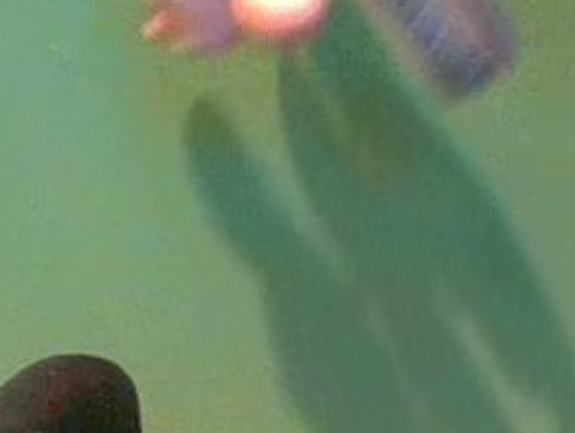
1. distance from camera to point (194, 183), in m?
It's 0.246 metres away.
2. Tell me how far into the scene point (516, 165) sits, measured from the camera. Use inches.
It's roughly 10.9 inches from the lens.
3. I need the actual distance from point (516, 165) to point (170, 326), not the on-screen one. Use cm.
It comes to 11.7 centimetres.
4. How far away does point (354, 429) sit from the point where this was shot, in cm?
I'd estimate 30.9 centimetres.
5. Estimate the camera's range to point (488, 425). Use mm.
Looks like 332 millimetres.
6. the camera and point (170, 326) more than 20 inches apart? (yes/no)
No.
